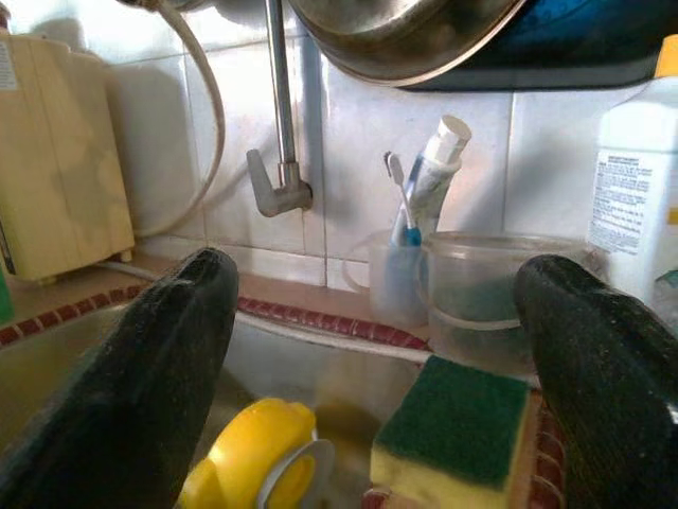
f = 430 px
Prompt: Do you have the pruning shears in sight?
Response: No.

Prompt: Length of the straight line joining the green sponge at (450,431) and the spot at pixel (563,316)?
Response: 168 millimetres.

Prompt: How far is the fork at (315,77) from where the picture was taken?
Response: This image doesn't seem to have a fork in it.

